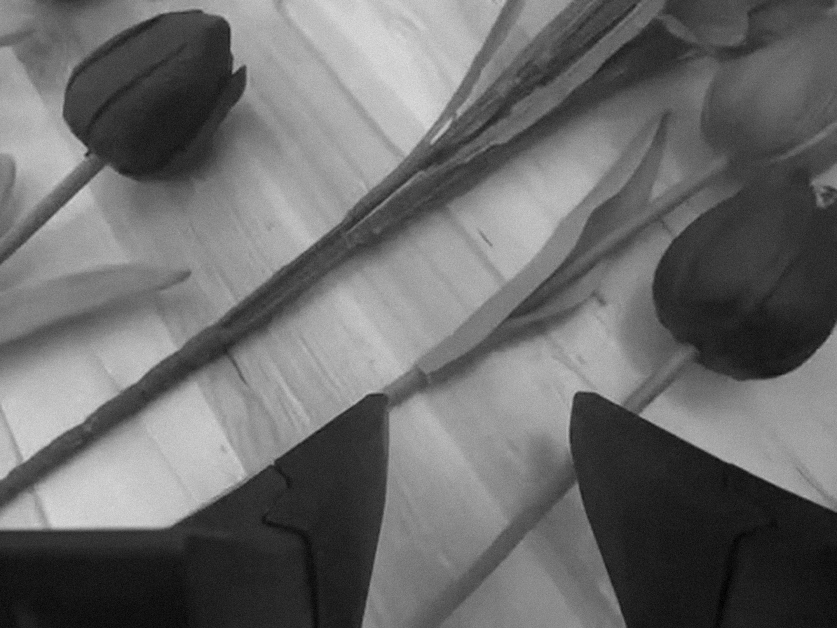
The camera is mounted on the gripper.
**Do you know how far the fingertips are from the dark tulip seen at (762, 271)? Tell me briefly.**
I'd put it at 60 mm.

